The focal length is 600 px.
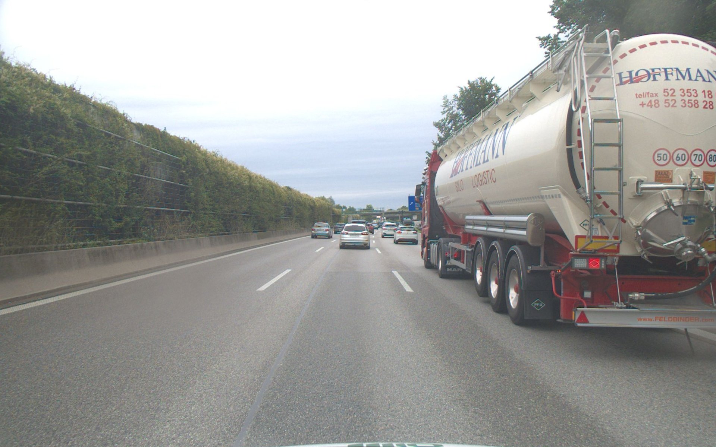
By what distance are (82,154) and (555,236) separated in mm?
11562

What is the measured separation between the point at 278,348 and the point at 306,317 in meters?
2.29

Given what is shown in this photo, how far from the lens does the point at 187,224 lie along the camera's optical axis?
896 inches

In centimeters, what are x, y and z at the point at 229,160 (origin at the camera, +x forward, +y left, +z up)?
(3447, 772, 324)

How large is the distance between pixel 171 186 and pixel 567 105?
19081 millimetres

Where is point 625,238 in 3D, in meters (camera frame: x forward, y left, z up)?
(6.51, -2.83, -0.19)

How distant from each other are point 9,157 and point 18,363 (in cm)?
743

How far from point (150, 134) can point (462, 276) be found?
41.4 ft

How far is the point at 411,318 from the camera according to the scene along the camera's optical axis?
978 centimetres

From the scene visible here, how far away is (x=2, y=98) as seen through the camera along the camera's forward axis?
11.6m

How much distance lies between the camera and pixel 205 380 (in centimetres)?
579

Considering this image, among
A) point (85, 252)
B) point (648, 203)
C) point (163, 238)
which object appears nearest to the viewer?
point (648, 203)

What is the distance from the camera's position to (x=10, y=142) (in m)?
12.1

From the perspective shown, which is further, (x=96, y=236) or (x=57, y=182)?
(x=96, y=236)

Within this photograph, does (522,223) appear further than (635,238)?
Yes

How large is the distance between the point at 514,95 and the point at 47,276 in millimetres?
9832

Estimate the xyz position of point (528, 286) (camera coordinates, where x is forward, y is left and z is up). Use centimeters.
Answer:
(873, -239, -92)

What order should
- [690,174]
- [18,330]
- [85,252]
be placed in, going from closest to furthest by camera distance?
[690,174] < [18,330] < [85,252]

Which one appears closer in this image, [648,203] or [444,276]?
[648,203]

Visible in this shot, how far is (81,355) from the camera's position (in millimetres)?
6823

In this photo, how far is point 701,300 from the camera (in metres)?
6.64

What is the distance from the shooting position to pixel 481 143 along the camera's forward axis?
12.3m

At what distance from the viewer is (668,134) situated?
591 cm
